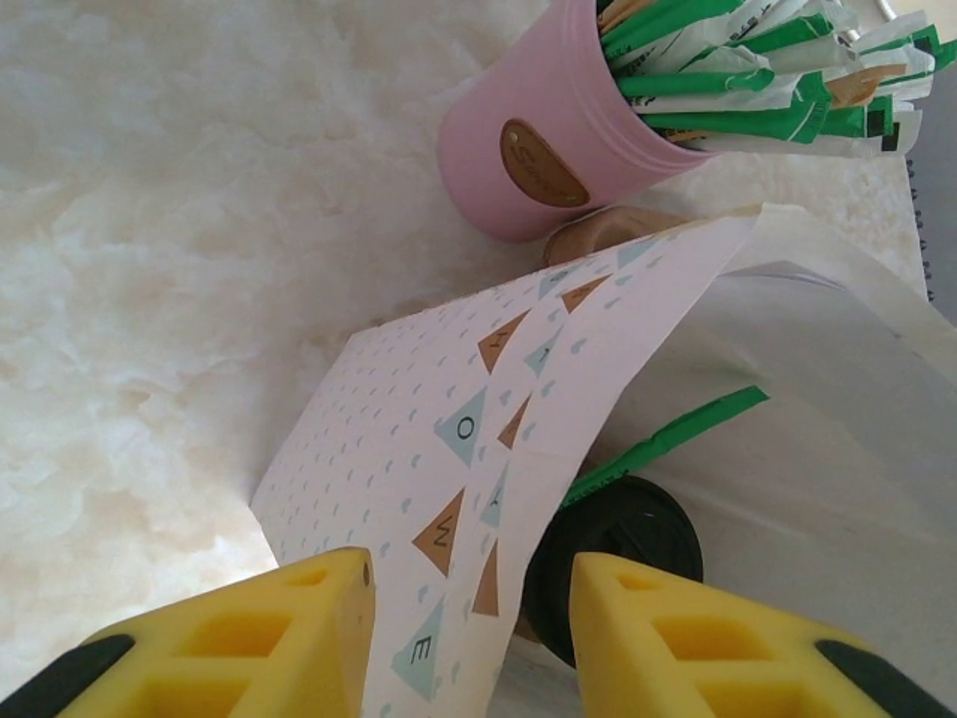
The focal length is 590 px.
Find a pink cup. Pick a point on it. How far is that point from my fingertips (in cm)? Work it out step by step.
Where the fingertips would meet: pixel (473, 578), depth ≈ 9.4 cm
Pink cup: pixel (543, 145), depth ≈ 28.6 cm
Forward = object depth - fingertip depth = 28.6 - 9.4 = 19.2 cm
Right of the fingertips ≈ 3.6 cm
Down from the fingertips ≈ -14.0 cm
Total distance = sqrt(forward^2 + right^2 + down^2) = sqrt(19.2^2 + 3.6^2 + (-14.0)^2) = 24.0 cm
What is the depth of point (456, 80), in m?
0.382
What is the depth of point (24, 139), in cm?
27.6
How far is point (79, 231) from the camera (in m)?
0.284
